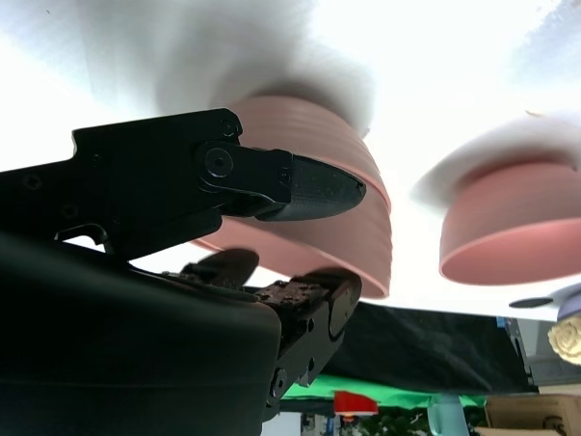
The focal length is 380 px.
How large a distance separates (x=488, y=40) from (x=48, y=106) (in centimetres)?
23.4

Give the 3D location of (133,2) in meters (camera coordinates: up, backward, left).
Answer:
(0.091, -0.158, 0.066)

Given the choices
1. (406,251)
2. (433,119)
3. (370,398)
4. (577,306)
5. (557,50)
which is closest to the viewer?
(557,50)

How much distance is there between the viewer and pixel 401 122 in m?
0.225

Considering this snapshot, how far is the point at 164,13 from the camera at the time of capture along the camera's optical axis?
0.163 meters

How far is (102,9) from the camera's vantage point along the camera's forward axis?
0.161 m

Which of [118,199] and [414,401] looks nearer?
[118,199]

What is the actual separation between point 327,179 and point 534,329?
2.071 metres

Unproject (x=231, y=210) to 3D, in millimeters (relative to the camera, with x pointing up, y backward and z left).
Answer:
(2, -100, 15)

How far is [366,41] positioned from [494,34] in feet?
0.189

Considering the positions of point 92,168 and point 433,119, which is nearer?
point 92,168

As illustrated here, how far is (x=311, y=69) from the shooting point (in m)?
0.190

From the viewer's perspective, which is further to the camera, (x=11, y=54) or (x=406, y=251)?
(x=406, y=251)

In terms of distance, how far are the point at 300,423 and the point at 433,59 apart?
1.878 meters

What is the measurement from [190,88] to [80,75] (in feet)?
0.182

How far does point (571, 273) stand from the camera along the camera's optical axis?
267mm

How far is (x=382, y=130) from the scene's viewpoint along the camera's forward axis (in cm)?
23.1

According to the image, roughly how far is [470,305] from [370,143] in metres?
0.447

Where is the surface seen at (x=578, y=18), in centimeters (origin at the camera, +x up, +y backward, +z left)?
(8.7, -16.3, -12.5)

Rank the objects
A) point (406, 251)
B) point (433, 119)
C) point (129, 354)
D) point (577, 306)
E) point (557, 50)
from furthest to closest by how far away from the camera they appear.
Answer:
point (577, 306)
point (406, 251)
point (433, 119)
point (557, 50)
point (129, 354)

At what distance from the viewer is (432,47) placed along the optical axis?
17.7 centimetres

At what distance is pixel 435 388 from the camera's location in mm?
806

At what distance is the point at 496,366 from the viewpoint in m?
0.850
